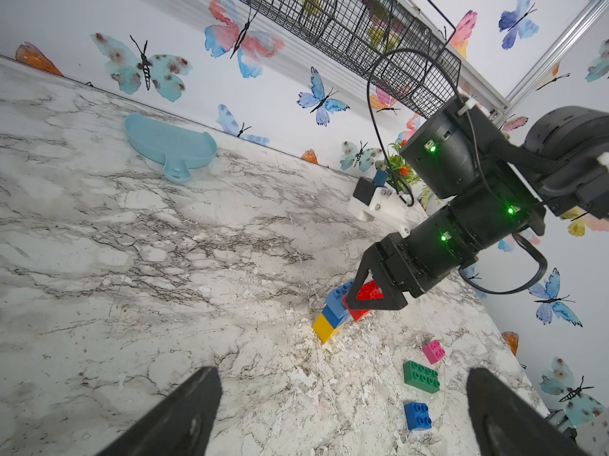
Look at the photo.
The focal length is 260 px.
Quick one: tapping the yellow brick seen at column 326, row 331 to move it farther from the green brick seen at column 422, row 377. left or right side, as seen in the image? right
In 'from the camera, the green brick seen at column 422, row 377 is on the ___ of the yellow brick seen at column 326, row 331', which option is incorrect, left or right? left
